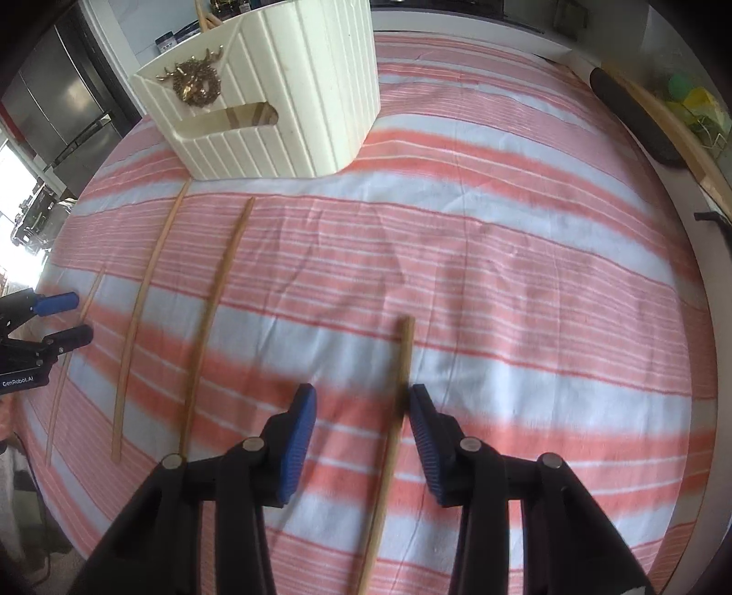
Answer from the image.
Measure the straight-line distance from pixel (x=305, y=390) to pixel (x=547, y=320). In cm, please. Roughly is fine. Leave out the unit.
12
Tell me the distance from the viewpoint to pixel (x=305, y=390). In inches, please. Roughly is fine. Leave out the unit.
5
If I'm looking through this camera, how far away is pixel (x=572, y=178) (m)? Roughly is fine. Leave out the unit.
0.15
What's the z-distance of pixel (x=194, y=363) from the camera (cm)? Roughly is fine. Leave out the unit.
14
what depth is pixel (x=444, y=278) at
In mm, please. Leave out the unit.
139
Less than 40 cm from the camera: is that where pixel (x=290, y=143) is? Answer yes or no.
yes
